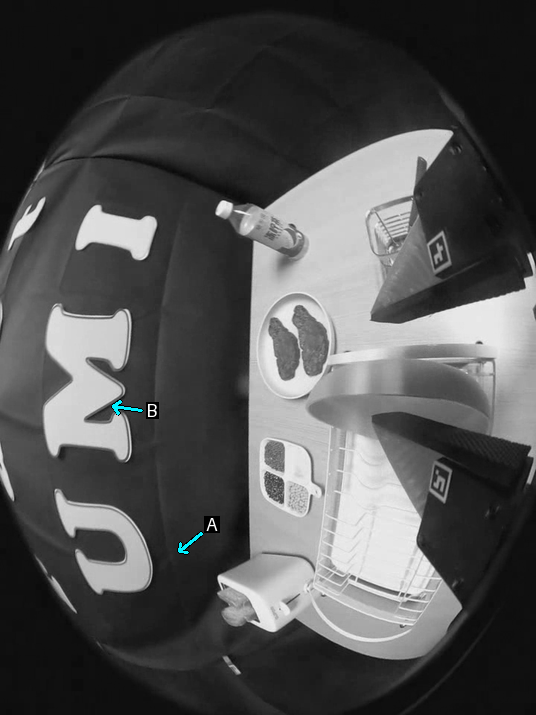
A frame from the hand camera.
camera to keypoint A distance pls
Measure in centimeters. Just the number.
43.0
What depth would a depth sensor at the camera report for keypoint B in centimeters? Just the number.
41.6
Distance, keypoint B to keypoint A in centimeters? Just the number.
40.5
